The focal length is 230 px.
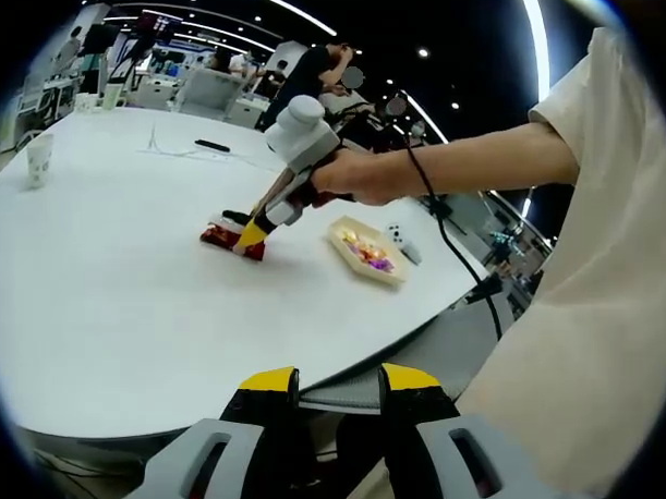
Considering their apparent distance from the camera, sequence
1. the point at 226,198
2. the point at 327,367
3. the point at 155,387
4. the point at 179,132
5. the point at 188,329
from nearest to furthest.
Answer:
1. the point at 155,387
2. the point at 188,329
3. the point at 327,367
4. the point at 226,198
5. the point at 179,132

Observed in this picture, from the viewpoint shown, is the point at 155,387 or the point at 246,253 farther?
the point at 246,253

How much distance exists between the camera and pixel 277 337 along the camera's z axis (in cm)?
24.4

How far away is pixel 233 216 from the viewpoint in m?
0.30

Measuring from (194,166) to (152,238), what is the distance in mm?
292

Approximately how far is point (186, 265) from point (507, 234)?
553.3cm

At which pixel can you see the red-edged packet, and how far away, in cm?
[222, 238], 30.3 cm

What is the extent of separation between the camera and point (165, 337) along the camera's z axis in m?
0.17

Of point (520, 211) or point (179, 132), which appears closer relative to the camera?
point (179, 132)

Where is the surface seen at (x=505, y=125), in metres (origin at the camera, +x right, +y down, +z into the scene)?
(3.097, -2.293, 2.862)

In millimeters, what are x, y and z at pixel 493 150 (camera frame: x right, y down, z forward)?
(176, -112, 194)

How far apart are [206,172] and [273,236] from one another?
25.2 cm

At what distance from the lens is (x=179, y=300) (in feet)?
0.68

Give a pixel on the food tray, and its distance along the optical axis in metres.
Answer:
[364, 251], 0.484 metres

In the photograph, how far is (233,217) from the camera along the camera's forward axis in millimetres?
299

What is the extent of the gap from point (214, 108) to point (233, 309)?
6.829 ft

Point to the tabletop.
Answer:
(111, 288)

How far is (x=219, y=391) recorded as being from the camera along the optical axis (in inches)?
6.28

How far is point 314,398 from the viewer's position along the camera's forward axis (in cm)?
20.4

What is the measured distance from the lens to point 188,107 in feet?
4.61
